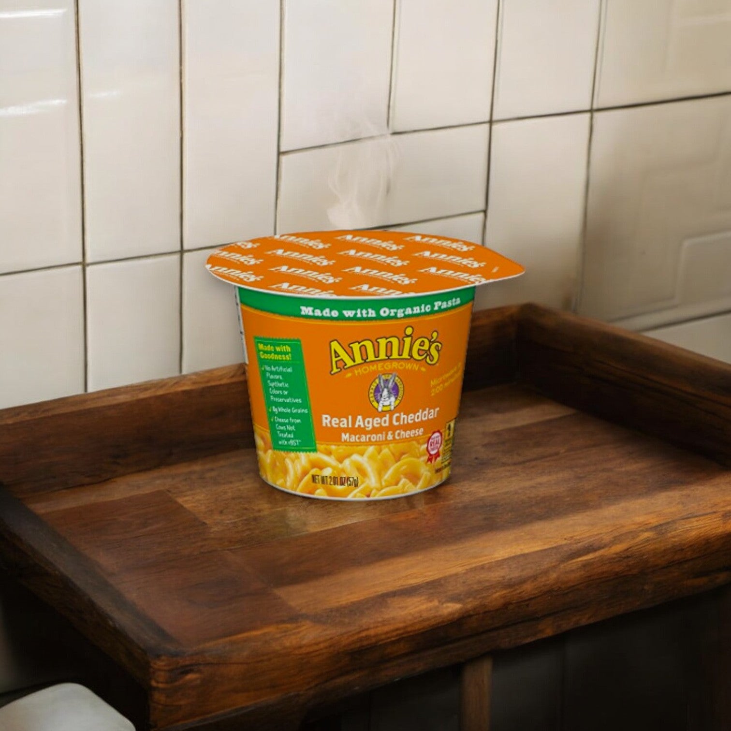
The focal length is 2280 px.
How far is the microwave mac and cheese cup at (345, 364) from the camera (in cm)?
82.9
